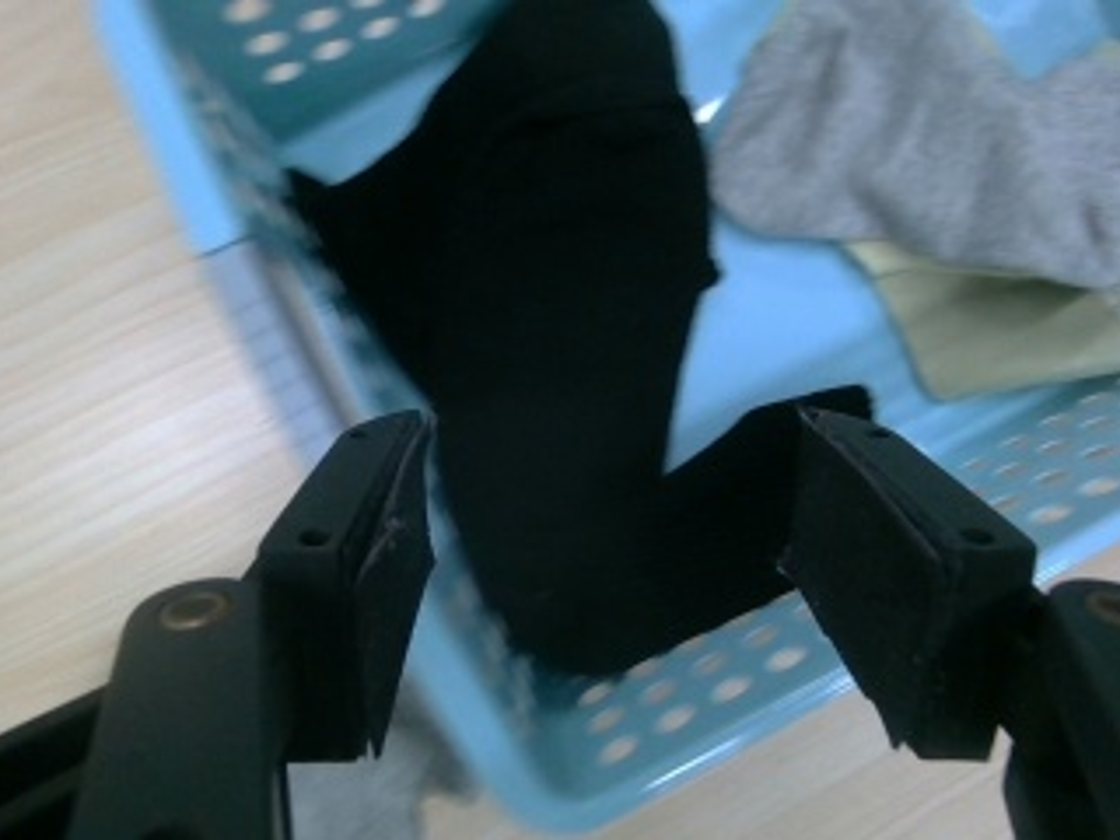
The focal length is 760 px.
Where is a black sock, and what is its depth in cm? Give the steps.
Pixel: (568, 316)
Opposite edges: (457, 70), (723, 622)
Apparent span = √((723 − 457)² + (622 − 70)²) = 613 px
True span ≈ 17.8 cm
Distance = focal length × true span / apparent span = 760 × 17.8 / 613 = 22.1 cm
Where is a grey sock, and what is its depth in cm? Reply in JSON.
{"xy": [932, 145], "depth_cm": 22.1}
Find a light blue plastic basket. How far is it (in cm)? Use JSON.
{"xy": [1027, 474], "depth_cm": 20.9}
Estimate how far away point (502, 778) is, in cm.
16.2
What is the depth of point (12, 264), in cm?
22.7
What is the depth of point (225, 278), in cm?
15.5
